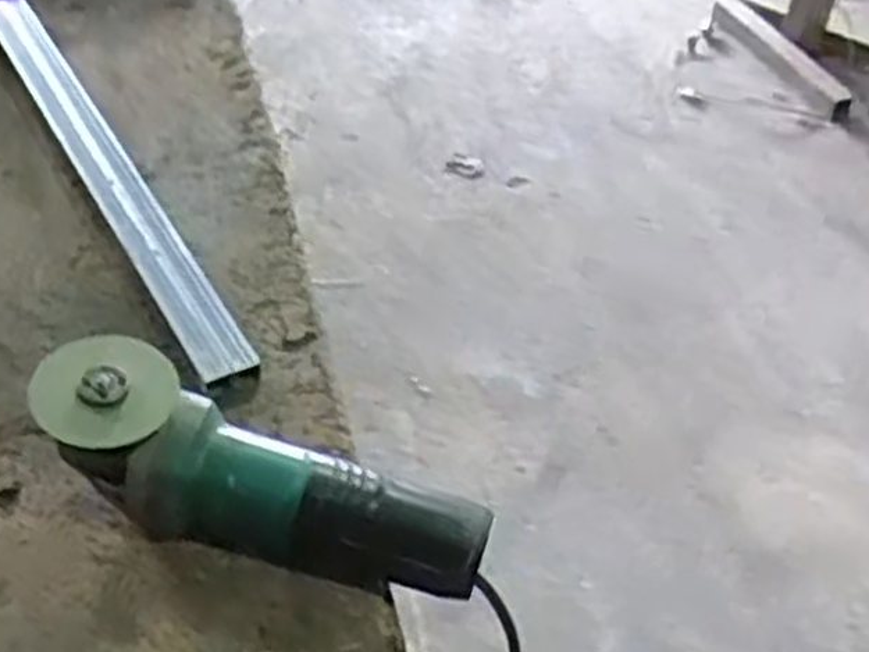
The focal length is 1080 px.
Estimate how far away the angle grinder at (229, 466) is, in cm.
63.6
